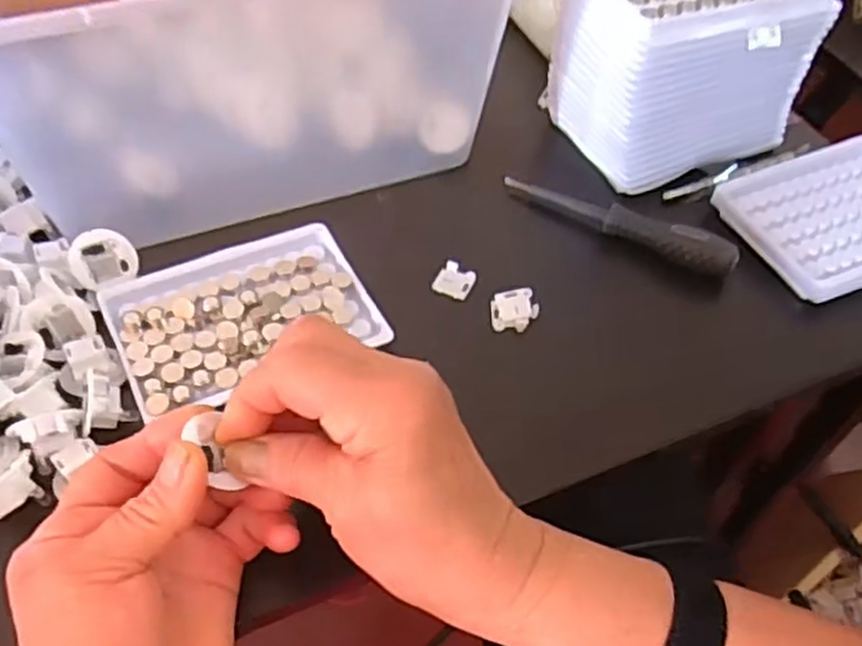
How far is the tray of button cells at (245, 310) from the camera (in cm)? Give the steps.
Opposite edges: (119, 358), (363, 284)
Real span: about 13.4 cm
Span in pixels = sqrt((363 - 119)^2 + (358 - 284)^2) = 255 px
Focal length: about 760 px
Distance from the camera = focal length * real span / span in pixels = 760 * 13.4 / 255 = 39.9 cm
